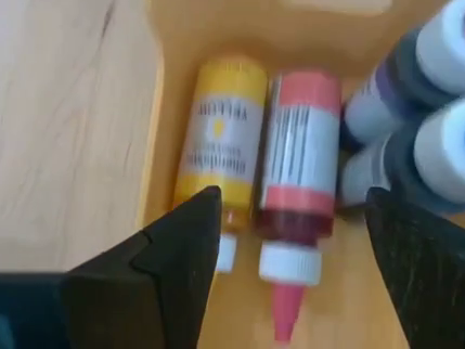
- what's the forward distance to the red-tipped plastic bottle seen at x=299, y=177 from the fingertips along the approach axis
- Around 3.9 centimetres.
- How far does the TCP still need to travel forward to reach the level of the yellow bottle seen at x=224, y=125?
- Around 5.1 centimetres.
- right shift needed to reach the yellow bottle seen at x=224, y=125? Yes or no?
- No.
